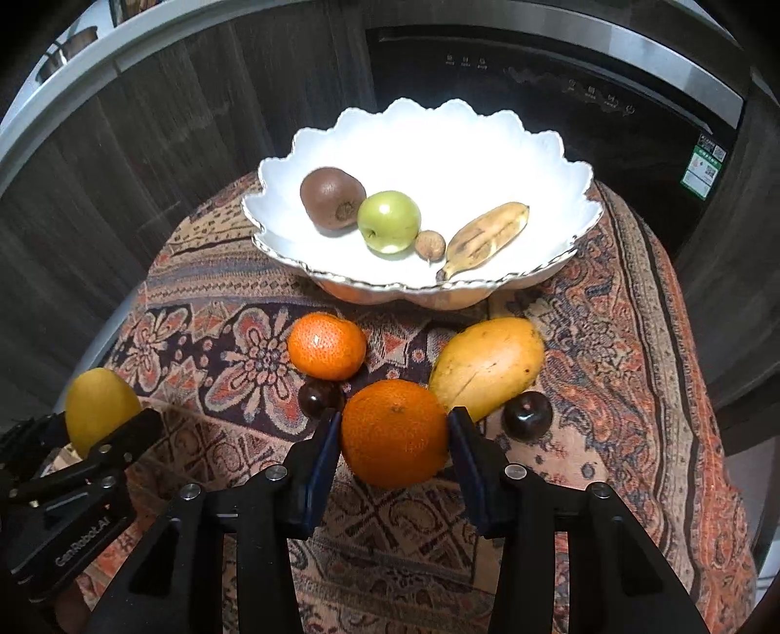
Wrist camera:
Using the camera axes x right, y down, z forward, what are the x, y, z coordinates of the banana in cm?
[6.7, -7.2, 19.9]
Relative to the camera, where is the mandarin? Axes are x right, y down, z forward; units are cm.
[-3.6, 0.6, 16.2]
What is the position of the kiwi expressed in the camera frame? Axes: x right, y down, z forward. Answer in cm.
[-4.8, -11.0, 21.5]
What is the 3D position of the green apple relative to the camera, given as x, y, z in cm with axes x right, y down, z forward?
[-0.3, -8.0, 19.9]
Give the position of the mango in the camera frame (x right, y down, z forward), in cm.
[4.9, 1.6, 15.1]
